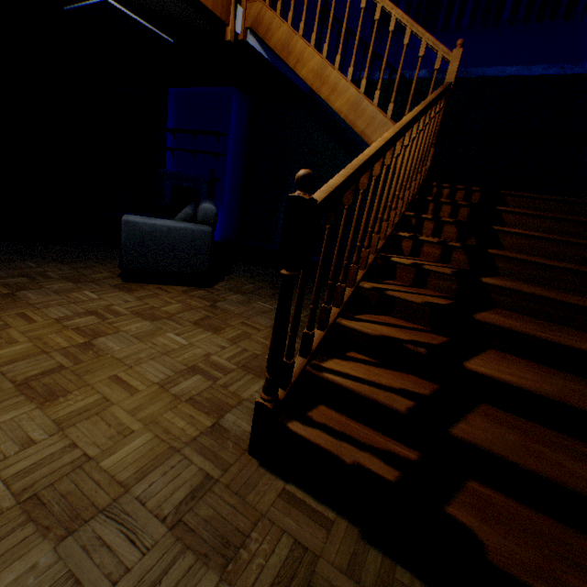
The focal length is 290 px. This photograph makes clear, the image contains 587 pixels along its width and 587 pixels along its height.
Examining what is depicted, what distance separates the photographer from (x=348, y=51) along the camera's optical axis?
541 centimetres

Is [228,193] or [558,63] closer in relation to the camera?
[558,63]

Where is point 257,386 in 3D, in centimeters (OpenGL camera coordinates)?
(-24, -62, -196)

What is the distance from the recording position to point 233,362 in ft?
7.17

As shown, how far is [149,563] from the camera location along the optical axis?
972 millimetres

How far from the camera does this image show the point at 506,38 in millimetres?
4340

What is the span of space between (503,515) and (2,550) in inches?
69.6

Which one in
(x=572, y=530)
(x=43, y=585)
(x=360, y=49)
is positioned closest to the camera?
(x=43, y=585)

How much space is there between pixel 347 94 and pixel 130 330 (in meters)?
3.51

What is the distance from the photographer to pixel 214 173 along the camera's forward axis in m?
6.71

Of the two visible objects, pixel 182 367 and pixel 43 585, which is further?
pixel 182 367

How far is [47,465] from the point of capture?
123 centimetres

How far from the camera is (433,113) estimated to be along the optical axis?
2682 mm

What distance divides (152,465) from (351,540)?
0.89m

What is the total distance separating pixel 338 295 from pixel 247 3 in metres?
4.48

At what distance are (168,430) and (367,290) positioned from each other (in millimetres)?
1507

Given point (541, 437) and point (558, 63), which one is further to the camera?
point (558, 63)

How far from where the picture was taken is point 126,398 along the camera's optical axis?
1.66 m

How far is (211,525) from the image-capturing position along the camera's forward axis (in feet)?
3.65

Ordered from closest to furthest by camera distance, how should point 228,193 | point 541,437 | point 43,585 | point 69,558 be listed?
point 43,585 < point 69,558 < point 541,437 < point 228,193

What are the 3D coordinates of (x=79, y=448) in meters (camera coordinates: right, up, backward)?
(-0.96, -0.70, -1.32)

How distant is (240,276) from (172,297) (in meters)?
1.37

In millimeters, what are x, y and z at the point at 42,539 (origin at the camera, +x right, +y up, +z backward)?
(-842, -827, -985)
